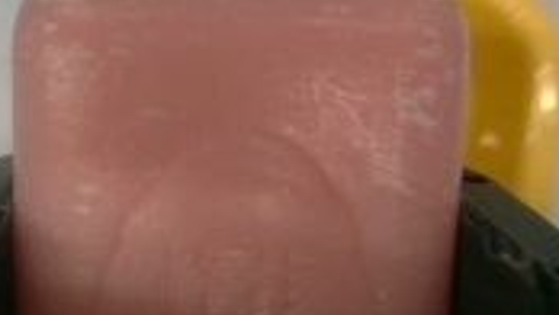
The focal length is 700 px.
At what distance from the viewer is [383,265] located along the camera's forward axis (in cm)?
8.1

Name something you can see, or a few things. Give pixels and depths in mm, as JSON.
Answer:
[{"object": "yellow soap dish", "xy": [522, 94], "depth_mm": 136}, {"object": "pink soap bar", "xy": [236, 274], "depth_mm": 77}]

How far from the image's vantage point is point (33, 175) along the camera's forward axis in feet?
0.250

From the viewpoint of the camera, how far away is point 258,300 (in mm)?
78

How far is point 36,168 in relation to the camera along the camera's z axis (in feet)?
0.249

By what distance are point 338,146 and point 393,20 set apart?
0.015m

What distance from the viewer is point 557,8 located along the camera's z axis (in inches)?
7.01

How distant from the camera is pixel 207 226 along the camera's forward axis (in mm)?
76

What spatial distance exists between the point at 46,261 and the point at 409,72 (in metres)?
0.045

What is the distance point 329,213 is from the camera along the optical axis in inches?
3.09

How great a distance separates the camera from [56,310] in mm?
77

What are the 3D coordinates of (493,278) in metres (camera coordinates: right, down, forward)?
(0.023, 0.013, 0.081)

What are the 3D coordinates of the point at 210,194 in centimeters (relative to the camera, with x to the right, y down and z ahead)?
(-0.8, 0.4, 7.6)

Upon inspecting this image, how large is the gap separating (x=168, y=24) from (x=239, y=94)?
0.036 feet
